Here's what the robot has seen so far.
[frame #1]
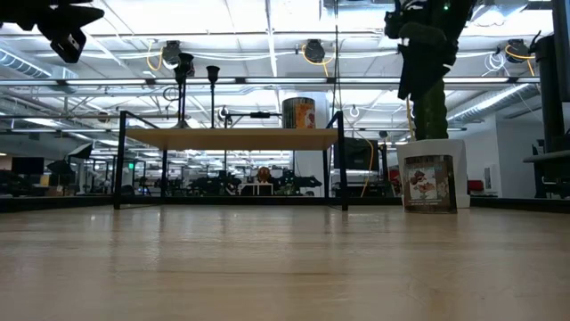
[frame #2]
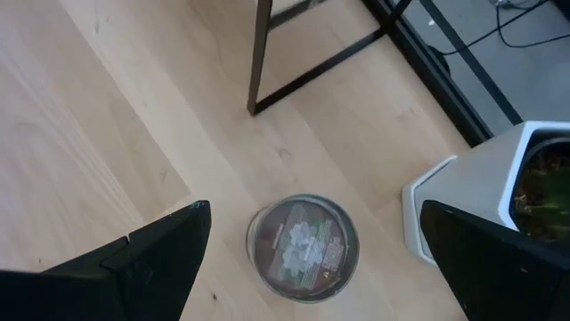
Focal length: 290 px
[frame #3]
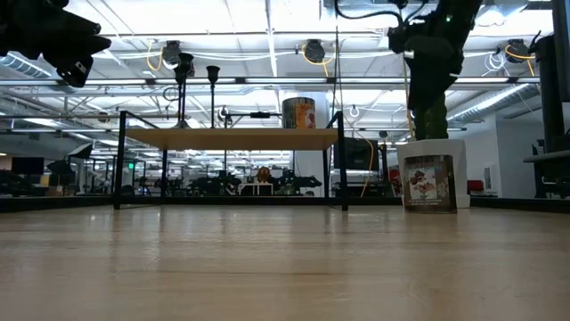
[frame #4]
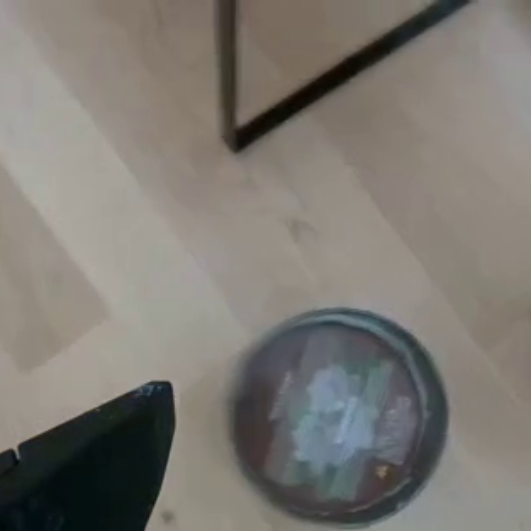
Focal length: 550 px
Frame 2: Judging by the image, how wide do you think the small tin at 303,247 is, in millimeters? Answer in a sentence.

I'd say 75 millimeters.

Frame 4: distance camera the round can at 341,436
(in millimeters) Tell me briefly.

198 millimeters, roughly.

